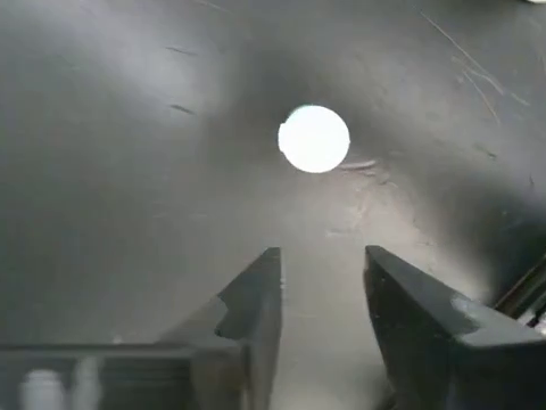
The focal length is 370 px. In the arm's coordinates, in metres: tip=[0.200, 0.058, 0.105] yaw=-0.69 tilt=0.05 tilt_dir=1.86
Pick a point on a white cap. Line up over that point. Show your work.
White cap: at (314, 141)
Spot straight below the gripper: (322, 170)
Error right in the image ~ -0.005 m
Error up in the image ~ 0.027 m
Image right, in the arm's axes = (cos(yaw), sin(yaw)) = (cos(-0.69), sin(-0.69)) = (0.771, -0.637)
Image up, in the arm's axes = (-sin(yaw), cos(yaw)) = (0.637, 0.771)
Move = error right * image right + error up * image up = -0.005 * (0.771, -0.637) + 0.027 * (0.637, 0.771) = (0.013, 0.024) m
Target = tip + move = (0.200, 0.058) + (0.013, 0.024) = (0.213, 0.082) m
Distance to move = sqrt(0.013**2 + 0.024**2) = 0.027 m
Already lined up (within 0.02 m)? 0.027 >= 0.02, so no
